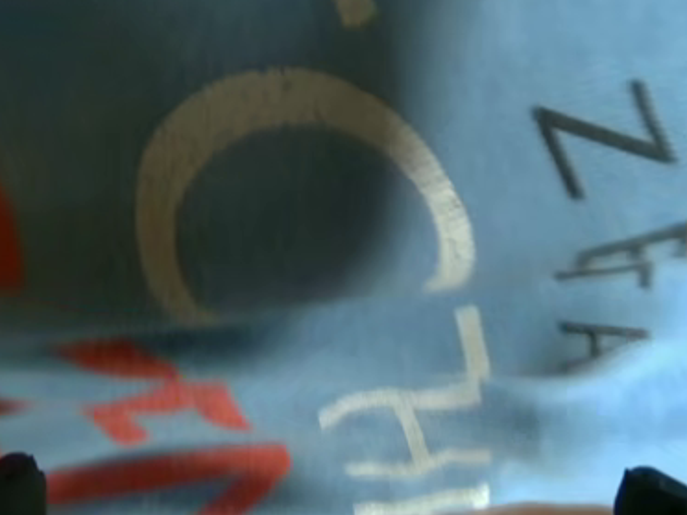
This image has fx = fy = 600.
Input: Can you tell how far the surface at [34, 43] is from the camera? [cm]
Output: 9
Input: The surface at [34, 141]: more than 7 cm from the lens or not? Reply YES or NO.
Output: YES.
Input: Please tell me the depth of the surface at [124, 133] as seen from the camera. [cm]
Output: 10
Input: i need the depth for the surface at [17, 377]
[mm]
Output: 117
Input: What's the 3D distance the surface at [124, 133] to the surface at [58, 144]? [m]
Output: 0.01
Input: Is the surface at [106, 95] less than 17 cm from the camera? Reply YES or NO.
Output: YES.
